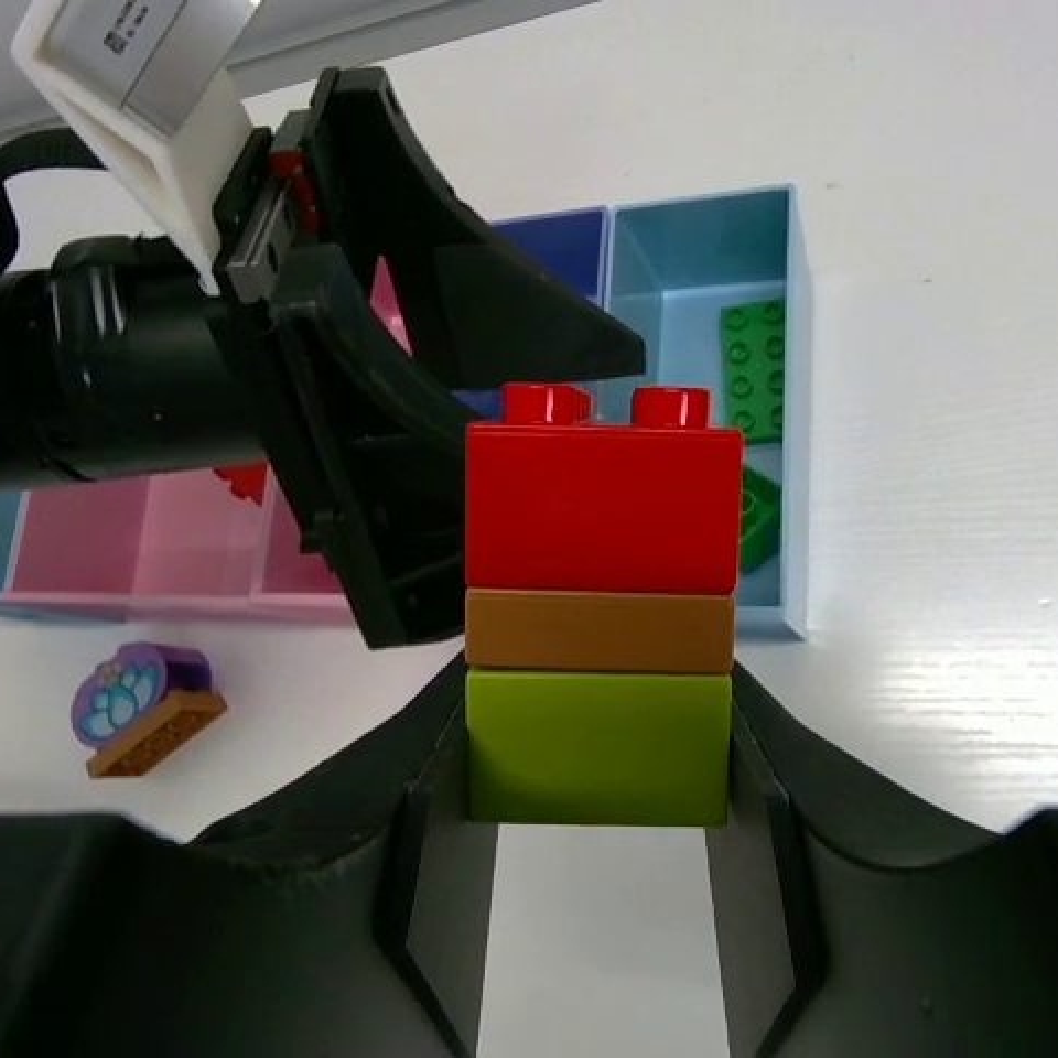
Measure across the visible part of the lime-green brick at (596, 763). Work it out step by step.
Physical span ≈ 1.8 cm
Endpoints: (595, 822), (599, 674)
Span in pixels = sqrt((599 - 595)^2 + (822 - 674)^2) = 148 px
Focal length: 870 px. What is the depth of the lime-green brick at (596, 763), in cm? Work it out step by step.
Depth = focal length * physical span / span in pixels = 870 * 1.8 / 148 = 10.6 cm
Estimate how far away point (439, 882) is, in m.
0.09
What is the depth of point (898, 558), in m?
0.35
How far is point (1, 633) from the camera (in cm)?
50.7
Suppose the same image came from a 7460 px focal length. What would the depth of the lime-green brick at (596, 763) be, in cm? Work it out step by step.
Depth = focal length * physical span / span in pixels = 7460 * 1.8 / 148 = 90.7 cm
